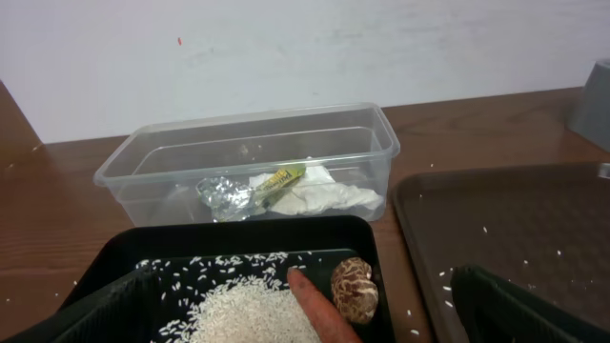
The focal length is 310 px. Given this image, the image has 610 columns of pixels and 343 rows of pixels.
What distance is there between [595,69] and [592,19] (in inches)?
7.42

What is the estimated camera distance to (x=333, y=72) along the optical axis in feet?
1.909

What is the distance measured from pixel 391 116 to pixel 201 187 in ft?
1.297

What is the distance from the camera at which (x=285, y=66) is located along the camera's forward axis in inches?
22.54

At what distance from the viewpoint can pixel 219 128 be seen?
1.382ft

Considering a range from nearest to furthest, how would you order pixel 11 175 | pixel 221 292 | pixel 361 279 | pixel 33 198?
pixel 361 279 → pixel 221 292 → pixel 33 198 → pixel 11 175

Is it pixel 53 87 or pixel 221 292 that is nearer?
pixel 221 292

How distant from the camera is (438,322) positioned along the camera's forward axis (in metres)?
0.252

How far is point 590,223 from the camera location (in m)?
0.322

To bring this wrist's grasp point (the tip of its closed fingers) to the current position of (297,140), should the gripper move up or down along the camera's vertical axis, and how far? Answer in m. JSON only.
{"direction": "up", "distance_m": 0.077}

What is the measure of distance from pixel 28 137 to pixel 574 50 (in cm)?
107.4

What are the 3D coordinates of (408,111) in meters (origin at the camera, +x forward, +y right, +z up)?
(0.595, 0.194, 0.115)

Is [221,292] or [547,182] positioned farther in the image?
[547,182]

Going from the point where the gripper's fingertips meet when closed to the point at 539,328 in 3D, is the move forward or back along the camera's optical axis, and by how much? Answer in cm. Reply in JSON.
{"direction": "back", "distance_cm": 3.3}

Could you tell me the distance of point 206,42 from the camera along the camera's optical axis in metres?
0.546

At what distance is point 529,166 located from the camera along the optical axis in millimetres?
406

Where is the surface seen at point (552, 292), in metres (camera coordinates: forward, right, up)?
(0.265, 0.211, -0.105)

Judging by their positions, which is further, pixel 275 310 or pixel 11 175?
pixel 11 175

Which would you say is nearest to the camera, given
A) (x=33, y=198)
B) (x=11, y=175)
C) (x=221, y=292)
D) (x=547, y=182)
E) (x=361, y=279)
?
(x=361, y=279)

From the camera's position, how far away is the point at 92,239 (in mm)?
385

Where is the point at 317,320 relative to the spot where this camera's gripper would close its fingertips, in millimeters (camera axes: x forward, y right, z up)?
(151, 9, -85)

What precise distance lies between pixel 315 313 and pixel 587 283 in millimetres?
241

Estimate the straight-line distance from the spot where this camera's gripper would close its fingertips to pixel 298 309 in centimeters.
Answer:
19.9

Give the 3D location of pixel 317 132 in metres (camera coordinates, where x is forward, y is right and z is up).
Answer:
(0.421, 0.014, 0.053)

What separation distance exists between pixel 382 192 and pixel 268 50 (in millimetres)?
361

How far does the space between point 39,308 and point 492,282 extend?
1.325ft

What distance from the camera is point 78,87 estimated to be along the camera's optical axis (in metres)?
0.582
